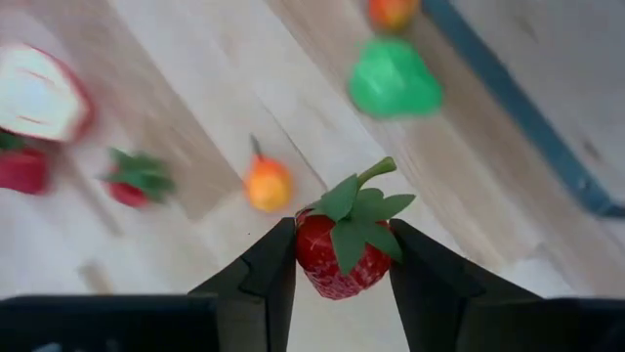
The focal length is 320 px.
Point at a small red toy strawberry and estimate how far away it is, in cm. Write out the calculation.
Position in the image: (140, 181)
Edges: (110, 174), (172, 187)
Size in the image = sqrt((172 - 110)**2 + (187 - 174)**2) = 63 px
True size ~ 3.9 cm
Depth = focal length * true size / size in the image = 320 * 3.9 / 63 = 19.8 cm
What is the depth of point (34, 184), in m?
0.22
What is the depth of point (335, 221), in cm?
9.1
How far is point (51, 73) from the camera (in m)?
0.20
